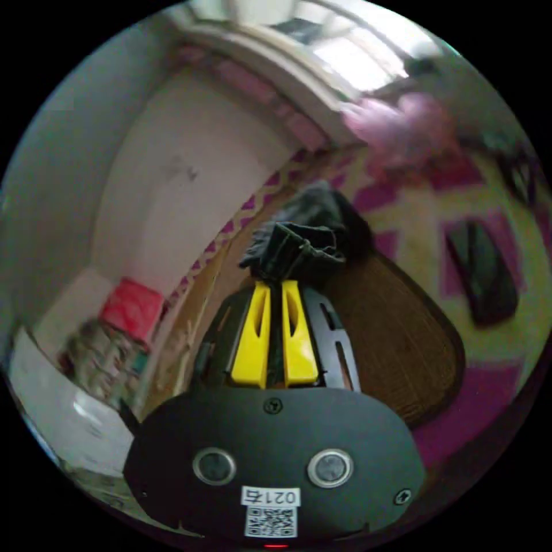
depth reading for pixel (186, 235)	2.34m
pixel (267, 155) depth	1.82m
camera range to pixel (165, 158)	1.61m
